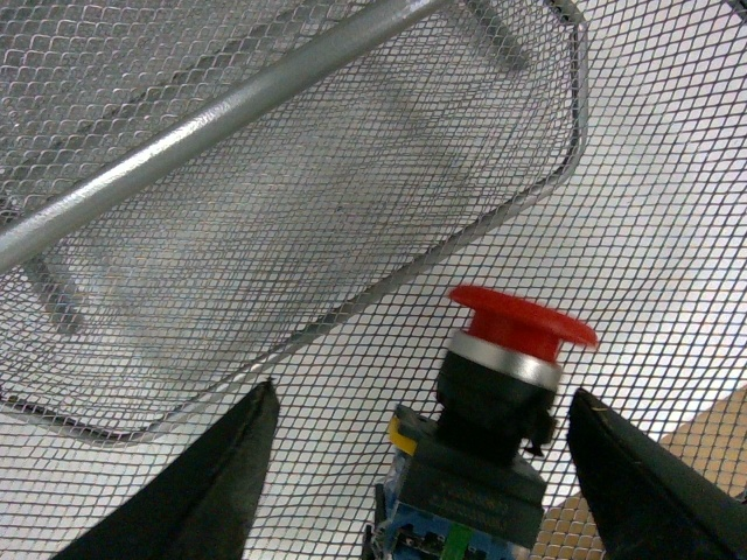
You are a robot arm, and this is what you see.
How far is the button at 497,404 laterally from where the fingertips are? Right 0.7 inches
